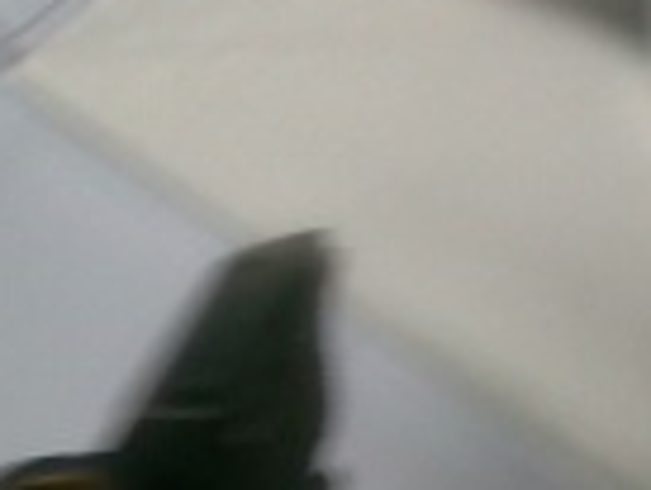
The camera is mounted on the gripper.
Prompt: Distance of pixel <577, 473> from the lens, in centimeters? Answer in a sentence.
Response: Along the camera's viewing axis, pixel <577, 473> is 15.6 cm out.

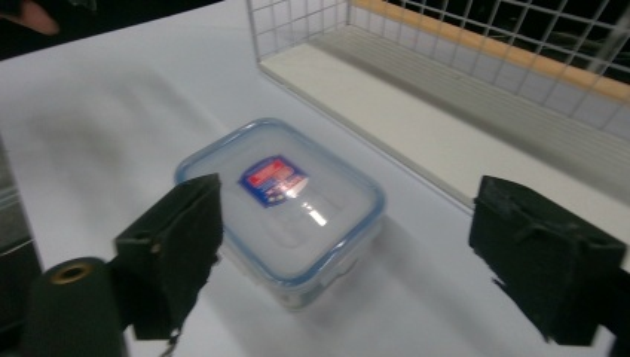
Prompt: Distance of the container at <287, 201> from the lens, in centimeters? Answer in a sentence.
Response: Along the camera's viewing axis, the container at <287, 201> is 19.3 cm out.

